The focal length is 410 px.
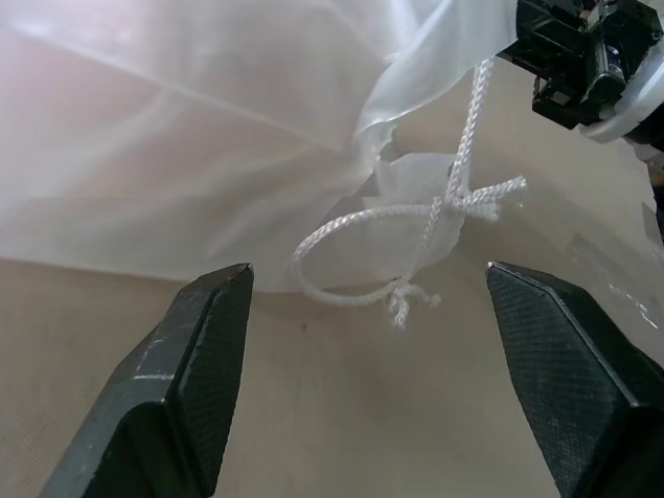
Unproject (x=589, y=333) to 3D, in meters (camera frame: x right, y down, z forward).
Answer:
(0.042, 0.014, 0.066)

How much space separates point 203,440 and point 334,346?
74mm

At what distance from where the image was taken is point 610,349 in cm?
6.3

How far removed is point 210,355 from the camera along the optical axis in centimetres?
6.8

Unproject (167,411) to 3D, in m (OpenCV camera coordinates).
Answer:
(-0.023, 0.023, 0.057)

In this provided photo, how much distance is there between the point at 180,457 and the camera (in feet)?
0.202

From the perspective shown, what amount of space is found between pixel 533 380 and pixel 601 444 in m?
0.019

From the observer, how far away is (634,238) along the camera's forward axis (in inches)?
12.77

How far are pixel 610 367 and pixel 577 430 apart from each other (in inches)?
0.47

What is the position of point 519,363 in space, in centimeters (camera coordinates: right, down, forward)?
(3.9, 2.4, 8.5)

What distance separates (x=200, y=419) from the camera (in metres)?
0.064

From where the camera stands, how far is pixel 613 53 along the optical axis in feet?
0.525

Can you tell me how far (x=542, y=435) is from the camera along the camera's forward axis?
76mm

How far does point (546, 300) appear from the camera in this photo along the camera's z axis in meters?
0.076

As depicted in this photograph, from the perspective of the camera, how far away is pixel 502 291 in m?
0.096

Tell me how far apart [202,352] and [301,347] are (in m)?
0.072

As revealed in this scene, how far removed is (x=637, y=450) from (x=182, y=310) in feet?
0.239
